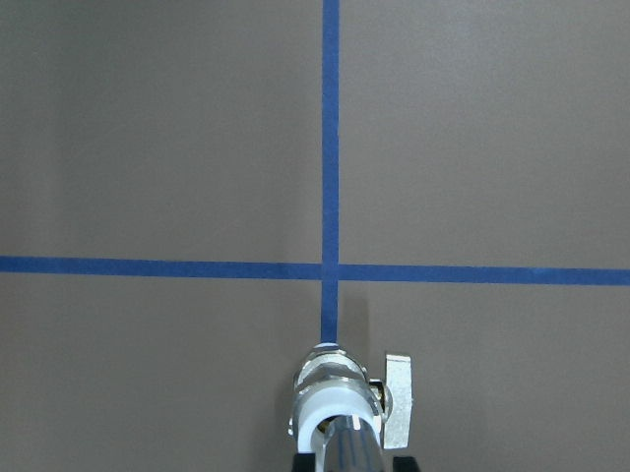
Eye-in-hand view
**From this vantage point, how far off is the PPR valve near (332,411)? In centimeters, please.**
About 18.4 centimeters

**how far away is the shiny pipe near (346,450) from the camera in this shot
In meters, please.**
About 0.156 meters

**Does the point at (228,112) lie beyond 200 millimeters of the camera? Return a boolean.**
True

